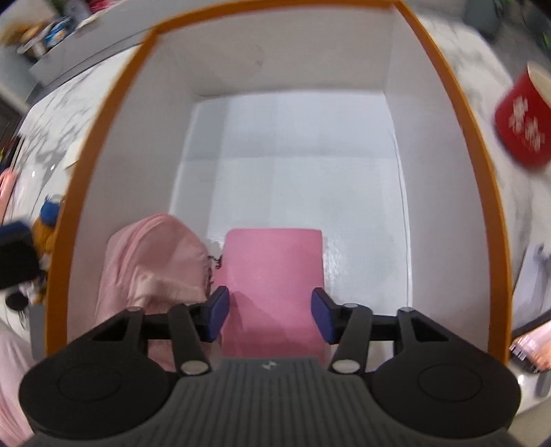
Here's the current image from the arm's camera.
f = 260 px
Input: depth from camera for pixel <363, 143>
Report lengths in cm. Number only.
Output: 21.0
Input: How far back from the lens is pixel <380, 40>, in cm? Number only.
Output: 16.8
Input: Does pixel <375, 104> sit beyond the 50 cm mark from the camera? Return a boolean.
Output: False
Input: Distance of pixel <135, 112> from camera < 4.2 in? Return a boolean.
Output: False
